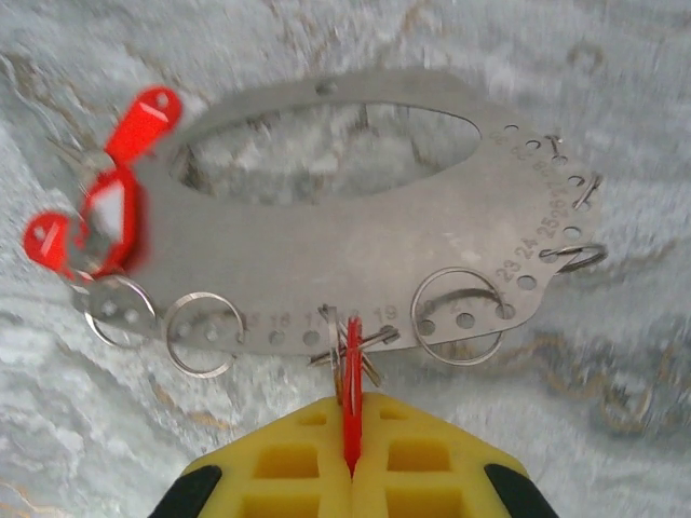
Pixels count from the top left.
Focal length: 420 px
The picture puts point (151, 216) at a depth of 15.7 cm.
From the look of it, point (286, 176) is 17.4 cm from the camera.
As the crow flies, point (552, 496) to point (303, 38) is 20.8 cm.
The picture puts point (636, 458) at a depth of 15.2 cm.
Looking through the camera, point (303, 38) is about 18.3 cm away.
From the lens, point (552, 496) is about 15.1 cm away.
Point (429, 235) is at a depth of 14.8 cm.
